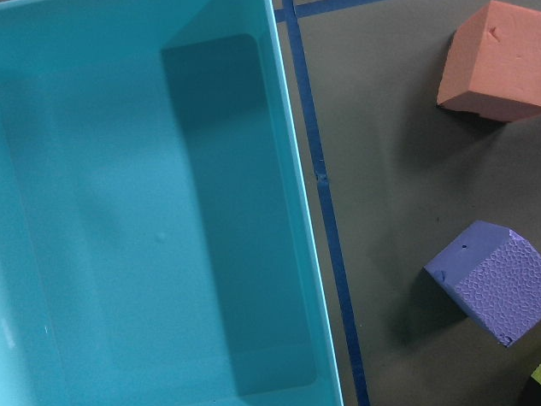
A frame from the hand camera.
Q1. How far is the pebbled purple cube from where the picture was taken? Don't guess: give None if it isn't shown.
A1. Around 11.1 inches

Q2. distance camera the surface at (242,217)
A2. Around 13.2 inches

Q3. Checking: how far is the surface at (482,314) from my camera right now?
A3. Around 11.1 inches

